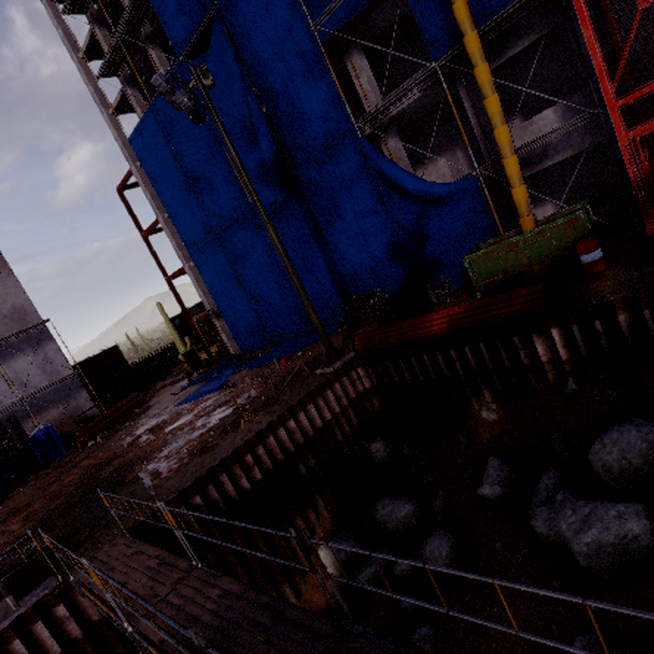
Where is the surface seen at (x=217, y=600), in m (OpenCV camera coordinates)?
(-1.70, 4.21, 6.78)

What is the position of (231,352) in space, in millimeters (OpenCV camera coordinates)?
(-7743, 2198, 37412)

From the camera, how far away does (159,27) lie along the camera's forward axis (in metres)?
28.4

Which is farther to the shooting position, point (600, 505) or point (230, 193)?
point (230, 193)

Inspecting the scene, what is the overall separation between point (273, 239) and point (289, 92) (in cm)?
853

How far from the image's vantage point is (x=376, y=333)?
16696mm

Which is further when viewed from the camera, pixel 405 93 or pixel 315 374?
pixel 405 93

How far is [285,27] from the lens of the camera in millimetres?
20846

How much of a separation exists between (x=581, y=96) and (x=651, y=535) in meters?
14.7

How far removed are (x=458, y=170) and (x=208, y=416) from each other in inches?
676

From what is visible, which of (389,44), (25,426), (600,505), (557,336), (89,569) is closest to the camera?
(89,569)

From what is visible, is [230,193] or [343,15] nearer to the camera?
[343,15]

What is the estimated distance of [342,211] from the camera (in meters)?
22.8

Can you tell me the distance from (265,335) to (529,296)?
20089 millimetres

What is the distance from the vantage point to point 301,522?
14.6 meters

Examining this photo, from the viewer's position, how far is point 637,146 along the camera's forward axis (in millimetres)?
15139

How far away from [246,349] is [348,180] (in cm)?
1501

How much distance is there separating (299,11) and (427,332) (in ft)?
47.1

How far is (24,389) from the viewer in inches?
1184

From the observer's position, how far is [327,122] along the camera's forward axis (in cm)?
2141

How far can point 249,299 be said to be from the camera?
30112 mm

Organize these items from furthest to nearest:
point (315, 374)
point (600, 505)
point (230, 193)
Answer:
point (230, 193) → point (315, 374) → point (600, 505)

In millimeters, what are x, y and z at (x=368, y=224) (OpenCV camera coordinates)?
(1818, -4542, 22204)
